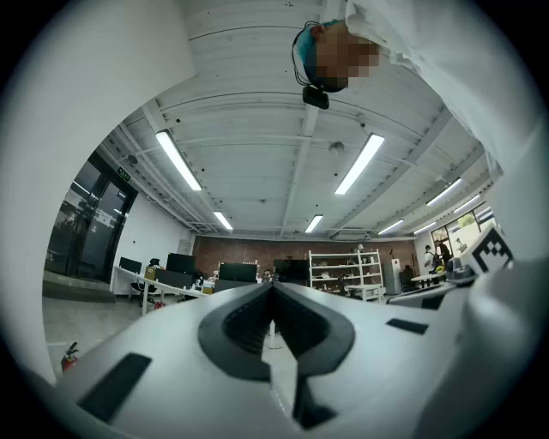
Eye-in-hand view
**Question:** what is distance of pixel 256,187 to the camera
**Answer:** ~2.63 meters

**Question:** Compute the depth of pixel 277,276 in camera coordinates.
**Answer:** ~2.04 meters

**Question:** Please compute the straight-line distance between pixel 267,258 and pixel 226,285.
**Answer:** ~2.81 meters

